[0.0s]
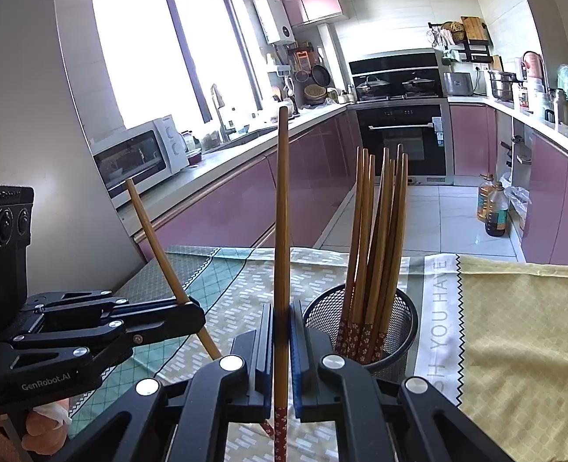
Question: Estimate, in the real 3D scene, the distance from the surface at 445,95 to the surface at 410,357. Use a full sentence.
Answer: From the surface at 445,95 to the surface at 410,357 it is 2.44 m.

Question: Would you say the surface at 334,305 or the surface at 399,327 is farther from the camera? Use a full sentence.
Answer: Comparing the surface at 334,305 with the surface at 399,327, the object at greater depth is the surface at 334,305.

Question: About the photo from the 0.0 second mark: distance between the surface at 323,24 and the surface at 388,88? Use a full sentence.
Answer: Measured in 3D, the distance from the surface at 323,24 to the surface at 388,88 is 1.01 m.

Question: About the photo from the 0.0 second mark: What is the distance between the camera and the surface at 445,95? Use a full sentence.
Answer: The distance from the camera to the surface at 445,95 is 1.83 m.

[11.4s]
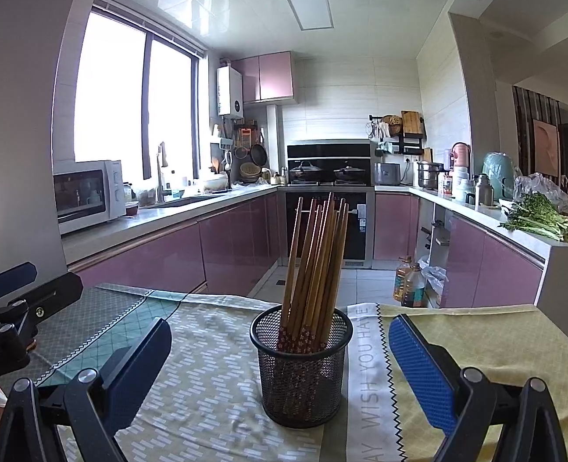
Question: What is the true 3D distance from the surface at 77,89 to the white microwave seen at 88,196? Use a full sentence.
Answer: In the real scene, the surface at 77,89 and the white microwave seen at 88,196 are separated by 0.86 m, point to point.

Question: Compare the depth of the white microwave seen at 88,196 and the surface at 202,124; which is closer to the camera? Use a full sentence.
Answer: Between the white microwave seen at 88,196 and the surface at 202,124, the one that comes first in depth is the white microwave seen at 88,196.

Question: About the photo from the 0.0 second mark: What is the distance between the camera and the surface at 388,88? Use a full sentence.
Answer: The surface at 388,88 appears at a camera distance of 2.09 m.

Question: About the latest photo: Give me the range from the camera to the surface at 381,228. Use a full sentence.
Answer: The picture puts the surface at 381,228 at a depth of 2.40 m.

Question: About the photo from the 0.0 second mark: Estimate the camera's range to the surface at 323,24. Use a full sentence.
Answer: The surface at 323,24 appears at a camera distance of 2.18 m.

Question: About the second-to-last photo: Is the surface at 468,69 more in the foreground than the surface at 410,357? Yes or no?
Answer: no

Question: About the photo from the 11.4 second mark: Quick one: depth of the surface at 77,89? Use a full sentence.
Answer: The distance between the lens and the surface at 77,89 is 1.04 m.

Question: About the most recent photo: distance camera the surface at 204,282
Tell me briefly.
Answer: The surface at 204,282 sits 1.30 m from the camera.

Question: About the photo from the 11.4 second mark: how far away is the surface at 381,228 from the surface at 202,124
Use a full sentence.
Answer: The 3D distance between the surface at 202,124 and the surface at 381,228 comes to 1.96 m.

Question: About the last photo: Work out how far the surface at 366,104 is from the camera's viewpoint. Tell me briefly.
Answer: The surface at 366,104 sits 2.66 m from the camera.

